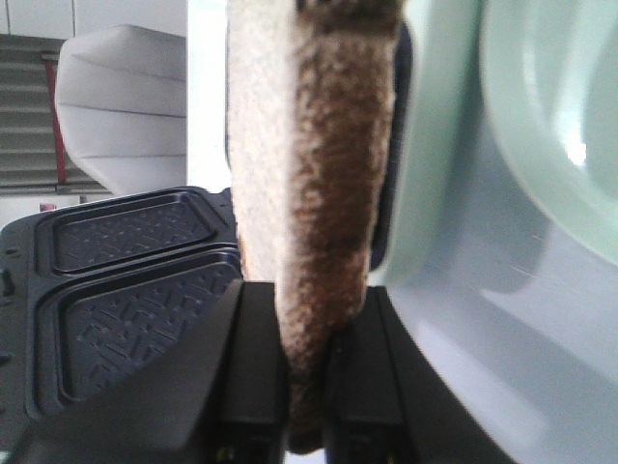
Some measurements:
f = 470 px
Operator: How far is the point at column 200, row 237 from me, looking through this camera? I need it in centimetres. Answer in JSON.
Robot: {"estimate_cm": 35.6}
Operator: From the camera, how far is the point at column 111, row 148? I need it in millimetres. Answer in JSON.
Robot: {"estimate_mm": 1406}
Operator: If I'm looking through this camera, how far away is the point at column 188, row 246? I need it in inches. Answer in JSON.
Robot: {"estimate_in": 13.5}
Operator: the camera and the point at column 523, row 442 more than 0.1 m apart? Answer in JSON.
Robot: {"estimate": true}
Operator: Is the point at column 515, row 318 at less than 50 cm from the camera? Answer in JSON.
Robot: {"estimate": true}
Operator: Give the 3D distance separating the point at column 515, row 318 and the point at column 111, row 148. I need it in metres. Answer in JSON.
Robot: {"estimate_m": 1.370}
